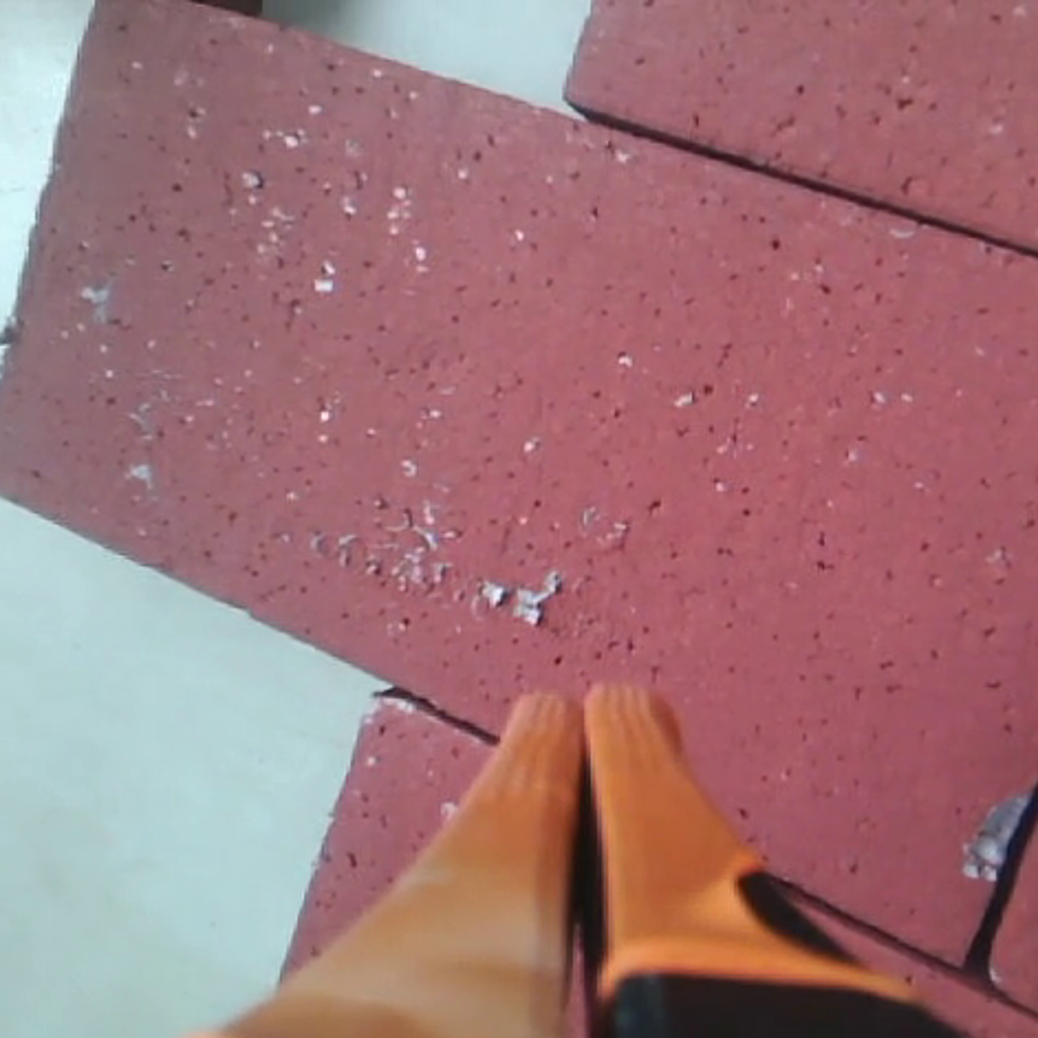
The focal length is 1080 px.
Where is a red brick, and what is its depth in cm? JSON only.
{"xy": [388, 340], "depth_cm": 22.2}
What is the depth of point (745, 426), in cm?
19.9
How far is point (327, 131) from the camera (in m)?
0.224
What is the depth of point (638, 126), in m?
0.204
